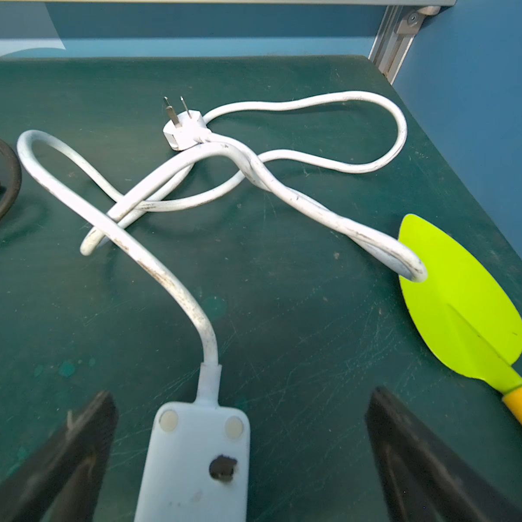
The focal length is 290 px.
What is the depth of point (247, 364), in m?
0.172
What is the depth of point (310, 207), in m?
0.168
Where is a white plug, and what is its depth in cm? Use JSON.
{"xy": [184, 131], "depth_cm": 25.3}
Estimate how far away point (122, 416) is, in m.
0.154
